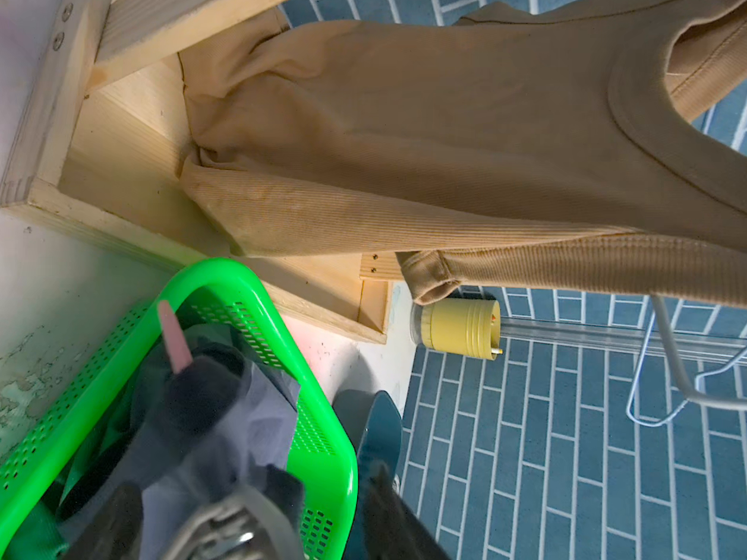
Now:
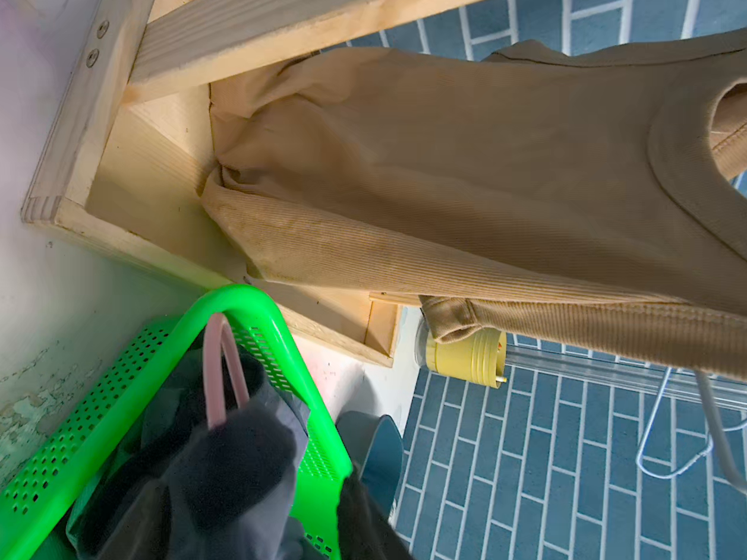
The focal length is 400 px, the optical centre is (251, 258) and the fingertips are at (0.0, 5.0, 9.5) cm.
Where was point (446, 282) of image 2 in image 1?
[415, 236]
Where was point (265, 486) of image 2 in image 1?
[229, 403]
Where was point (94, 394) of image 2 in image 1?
[81, 374]
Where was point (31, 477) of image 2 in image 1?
[21, 457]
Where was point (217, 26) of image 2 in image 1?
out of view
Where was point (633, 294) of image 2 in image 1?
[591, 228]
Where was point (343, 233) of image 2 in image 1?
[316, 198]
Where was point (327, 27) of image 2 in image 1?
out of view
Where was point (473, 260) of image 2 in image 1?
[441, 213]
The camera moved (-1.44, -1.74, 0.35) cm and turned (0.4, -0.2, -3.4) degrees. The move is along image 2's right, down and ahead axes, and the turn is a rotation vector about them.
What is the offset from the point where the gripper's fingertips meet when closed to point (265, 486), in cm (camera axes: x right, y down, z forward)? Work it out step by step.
In image 1: (229, 403)
Lens distortion: small
Without the rotation = (229, 403) rotated by (-0.4, 0.2, 3.4) degrees = (222, 405)
Disparity in y = 405 − 486 = -81 px
Pixels from centre = 405 − 258 = 147 px
Depth = (focal length × move down − pixels from centre × move ahead) / disparity = (400 × (-1.74) − 147 × 0.35) / (-81) = (-696 − 51.45) / (-81) = -747.45 / (-81) = 9.2 cm
Right of the camera ≈ 0.3 cm
Down from the camera ≈ 4.9 cm
Offset = (right, down, depth) − fingertips = (0.3, 4.9, 9.2) − (0.0, 5.0, 9.5) = (0.3, -0.1, -0.3) cm
Would the fingertips close on that exact spot? yes
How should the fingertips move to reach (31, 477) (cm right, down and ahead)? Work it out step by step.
In image 1: (21, 457)
Lens distortion: small
Without the rotation = (21, 457) rotated by (-0.4, 0.2, 3.4) degrees = (11, 446)
Disparity in y = 446 − 477 = -31 px
Pixels from centre = 446 − 258 = 188 px
Depth = (focal length × move down − pixels from centre × move ahead) / disparity = (400 × (-1.74) − 188 × 0.35) / (-31) = (-696 − 65.8) / (-31) = -761.8 / (-31) = 24.6 cm
Right of the camera ≈ -13.5 cm
Down from the camera ≈ 12.5 cm
Offset = (right, down, depth) − fingertips = (-13.5, 12.5, 24.6) − (0.0, 5.0, 9.5) = (-13.5, 7.5, 15.1) cm
Would the fingertips close on that exact spot? no
